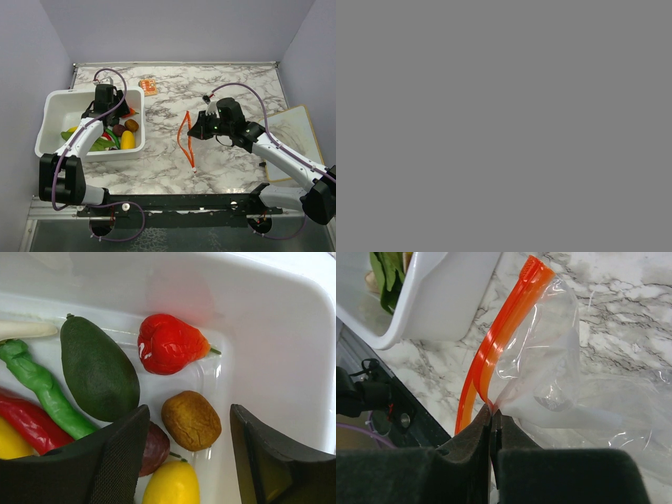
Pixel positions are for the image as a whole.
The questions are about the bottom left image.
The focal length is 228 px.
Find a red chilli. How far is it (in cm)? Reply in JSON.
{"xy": [20, 417], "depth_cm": 19.6}
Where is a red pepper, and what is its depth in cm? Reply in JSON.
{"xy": [170, 344], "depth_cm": 20.0}
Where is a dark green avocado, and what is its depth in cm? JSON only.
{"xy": [99, 367], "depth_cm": 18.7}
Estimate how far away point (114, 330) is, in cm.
23.7
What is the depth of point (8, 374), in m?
0.211
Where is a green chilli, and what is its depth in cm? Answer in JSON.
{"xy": [44, 386], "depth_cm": 20.5}
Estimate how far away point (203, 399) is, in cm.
23.5
